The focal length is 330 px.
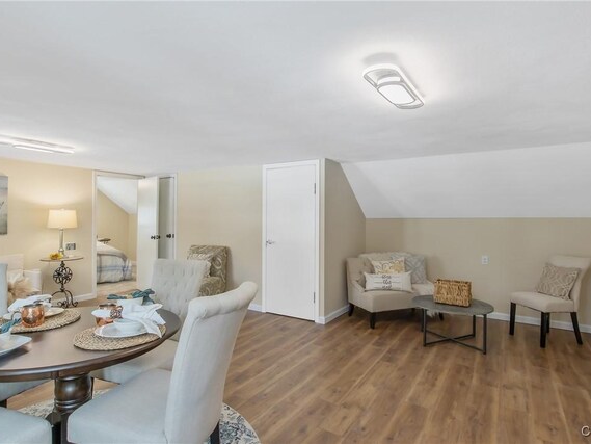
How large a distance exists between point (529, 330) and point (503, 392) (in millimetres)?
1903

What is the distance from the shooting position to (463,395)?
2493 millimetres

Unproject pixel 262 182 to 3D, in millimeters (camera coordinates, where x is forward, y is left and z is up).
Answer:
(4642, 468, 552)

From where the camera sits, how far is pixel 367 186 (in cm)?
477

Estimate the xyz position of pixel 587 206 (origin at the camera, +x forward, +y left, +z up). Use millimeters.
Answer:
(3912, -3389, 181)

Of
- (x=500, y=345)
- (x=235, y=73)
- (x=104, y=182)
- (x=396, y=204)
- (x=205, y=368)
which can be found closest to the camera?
(x=205, y=368)

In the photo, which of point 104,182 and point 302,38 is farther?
point 104,182

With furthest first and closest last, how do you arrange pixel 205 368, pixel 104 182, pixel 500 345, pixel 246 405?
pixel 104 182, pixel 500 345, pixel 246 405, pixel 205 368

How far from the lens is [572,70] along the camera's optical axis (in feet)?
5.76

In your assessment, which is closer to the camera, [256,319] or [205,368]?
[205,368]

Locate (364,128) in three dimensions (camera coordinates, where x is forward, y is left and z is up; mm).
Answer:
(2861, -586, 802)

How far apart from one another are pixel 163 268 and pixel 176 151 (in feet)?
5.69

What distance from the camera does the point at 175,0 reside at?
121 cm

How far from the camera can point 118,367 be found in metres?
2.01

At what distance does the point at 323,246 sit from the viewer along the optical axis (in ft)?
13.6

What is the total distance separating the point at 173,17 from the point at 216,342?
4.40 ft

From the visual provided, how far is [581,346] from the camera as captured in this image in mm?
3473

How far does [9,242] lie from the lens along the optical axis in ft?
14.4

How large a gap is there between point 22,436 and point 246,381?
5.19 ft

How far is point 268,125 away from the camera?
2774mm

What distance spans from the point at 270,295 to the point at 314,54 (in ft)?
11.5

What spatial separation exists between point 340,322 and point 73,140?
3623 millimetres

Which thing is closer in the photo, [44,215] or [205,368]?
[205,368]
